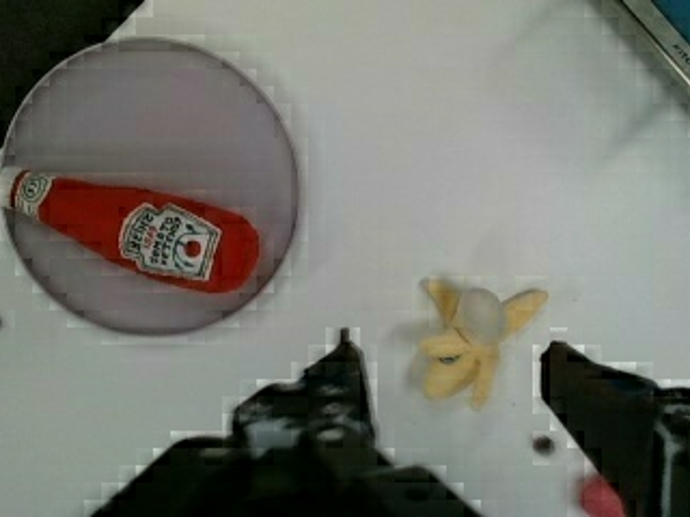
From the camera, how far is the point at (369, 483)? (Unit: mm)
around 88 mm
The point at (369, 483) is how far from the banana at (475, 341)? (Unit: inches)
around 20.1 in
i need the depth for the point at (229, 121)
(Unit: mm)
around 570 mm
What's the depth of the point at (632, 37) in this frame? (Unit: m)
around 0.601 m
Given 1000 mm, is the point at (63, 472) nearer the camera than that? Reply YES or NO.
YES
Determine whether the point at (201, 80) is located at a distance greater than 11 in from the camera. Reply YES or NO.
YES
